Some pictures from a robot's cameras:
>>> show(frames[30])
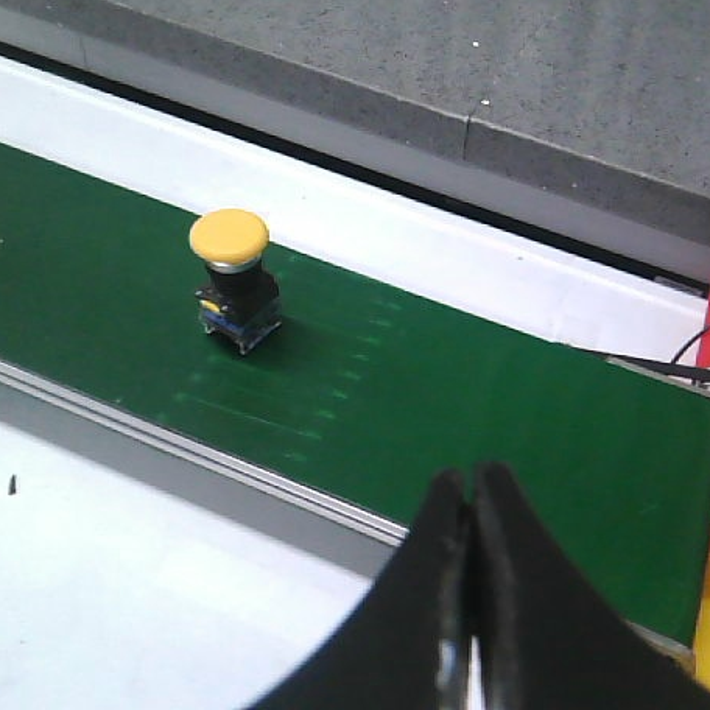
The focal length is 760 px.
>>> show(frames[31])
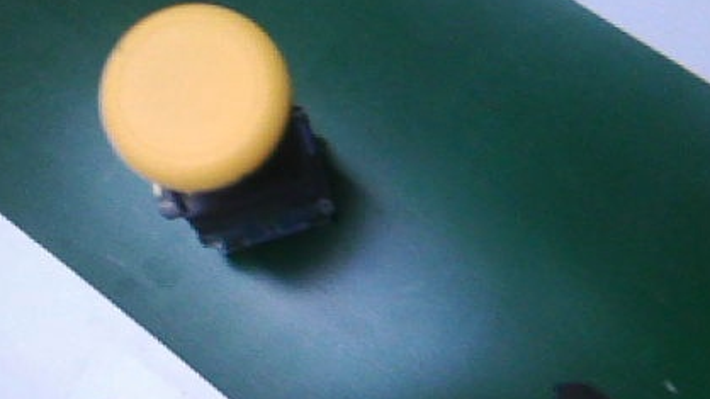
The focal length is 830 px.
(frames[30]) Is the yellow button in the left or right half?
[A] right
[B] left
[B] left

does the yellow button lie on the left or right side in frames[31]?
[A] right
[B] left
[B] left

